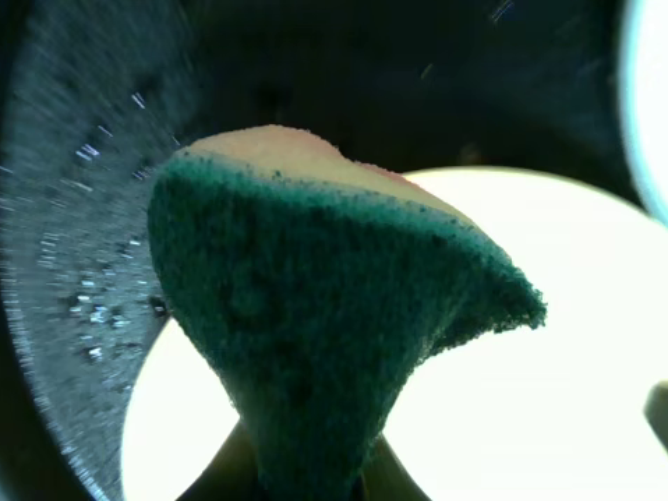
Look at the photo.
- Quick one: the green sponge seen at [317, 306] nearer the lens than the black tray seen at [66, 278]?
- Yep.
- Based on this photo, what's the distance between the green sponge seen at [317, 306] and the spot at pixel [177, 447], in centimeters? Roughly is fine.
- Somewhere around 12 centimeters.
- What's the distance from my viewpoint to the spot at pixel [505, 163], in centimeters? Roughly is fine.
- The camera is 14 centimeters from the spot at pixel [505, 163].
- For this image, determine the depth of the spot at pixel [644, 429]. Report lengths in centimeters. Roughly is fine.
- I'd estimate 16 centimeters.
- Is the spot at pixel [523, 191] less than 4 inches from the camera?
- Nope.
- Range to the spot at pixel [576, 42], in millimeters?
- 128 millimeters.
